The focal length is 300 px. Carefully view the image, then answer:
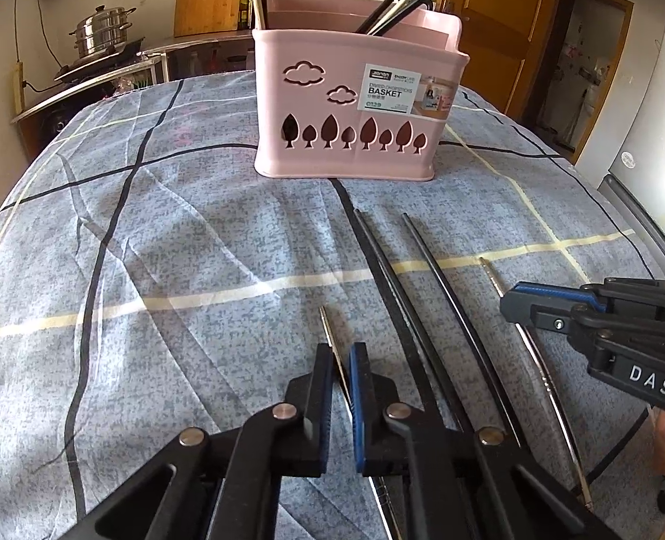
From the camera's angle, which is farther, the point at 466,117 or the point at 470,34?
the point at 470,34

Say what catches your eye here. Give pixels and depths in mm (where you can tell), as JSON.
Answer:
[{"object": "pink chopstick basket", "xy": [353, 105], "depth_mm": 177}, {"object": "silver metal chopstick", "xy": [330, 330], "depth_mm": 133}, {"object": "steel steamer pot", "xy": [101, 34]}, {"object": "cloth-covered table", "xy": [148, 281], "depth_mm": 137}]

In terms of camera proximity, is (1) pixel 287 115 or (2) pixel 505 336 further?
(1) pixel 287 115

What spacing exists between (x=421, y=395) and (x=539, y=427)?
0.221 feet

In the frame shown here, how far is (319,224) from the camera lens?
0.580ft

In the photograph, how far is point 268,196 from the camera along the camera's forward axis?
18.7 centimetres

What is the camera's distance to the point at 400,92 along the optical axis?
0.171 metres

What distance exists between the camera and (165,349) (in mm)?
116

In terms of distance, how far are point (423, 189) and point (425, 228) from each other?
0.148ft

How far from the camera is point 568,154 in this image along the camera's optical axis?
8.314ft

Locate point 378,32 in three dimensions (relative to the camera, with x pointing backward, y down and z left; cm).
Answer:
(-13.8, -14.3, -2.7)

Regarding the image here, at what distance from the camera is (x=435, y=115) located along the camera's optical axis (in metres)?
0.186

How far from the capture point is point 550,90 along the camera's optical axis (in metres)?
2.159

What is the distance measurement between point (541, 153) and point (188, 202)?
0.428 meters

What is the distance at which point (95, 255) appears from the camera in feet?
0.471

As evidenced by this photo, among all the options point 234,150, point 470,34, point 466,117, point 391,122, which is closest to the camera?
point 391,122

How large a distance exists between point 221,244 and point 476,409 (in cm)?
15.4

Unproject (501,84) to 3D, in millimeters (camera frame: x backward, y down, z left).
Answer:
(-1240, -1040, -933)
